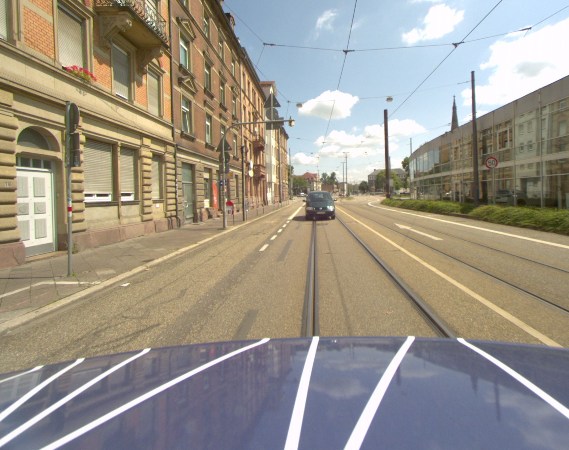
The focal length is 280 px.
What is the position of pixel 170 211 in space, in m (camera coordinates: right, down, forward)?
(-5.19, -0.66, 13.73)

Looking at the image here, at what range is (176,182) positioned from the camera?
14.2 m

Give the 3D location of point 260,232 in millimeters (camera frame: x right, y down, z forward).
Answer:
(-978, 307, 13119)

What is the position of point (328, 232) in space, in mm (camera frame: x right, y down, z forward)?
(1925, 295, 12020)

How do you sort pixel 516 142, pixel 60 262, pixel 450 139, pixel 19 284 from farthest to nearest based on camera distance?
pixel 450 139, pixel 516 142, pixel 60 262, pixel 19 284

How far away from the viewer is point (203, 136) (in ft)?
57.9

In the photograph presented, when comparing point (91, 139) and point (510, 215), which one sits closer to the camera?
point (91, 139)

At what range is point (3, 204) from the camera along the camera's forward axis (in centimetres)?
684

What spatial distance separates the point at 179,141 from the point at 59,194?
23.3 ft

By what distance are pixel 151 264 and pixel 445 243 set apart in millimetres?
8293

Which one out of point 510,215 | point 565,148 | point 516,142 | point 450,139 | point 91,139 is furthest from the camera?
point 450,139

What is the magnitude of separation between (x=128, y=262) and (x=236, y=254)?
2.73 metres

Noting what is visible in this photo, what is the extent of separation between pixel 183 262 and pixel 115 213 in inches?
167

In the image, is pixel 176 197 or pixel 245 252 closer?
pixel 245 252

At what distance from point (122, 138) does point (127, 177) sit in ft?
4.83

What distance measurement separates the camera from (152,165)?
12.9m

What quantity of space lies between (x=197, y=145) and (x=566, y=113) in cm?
2011

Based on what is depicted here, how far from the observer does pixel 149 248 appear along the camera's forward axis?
984cm

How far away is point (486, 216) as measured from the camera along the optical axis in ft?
40.8

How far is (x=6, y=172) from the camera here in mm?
6877

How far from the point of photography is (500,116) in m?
17.4

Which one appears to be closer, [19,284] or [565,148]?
[19,284]

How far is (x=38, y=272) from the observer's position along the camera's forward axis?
725 cm
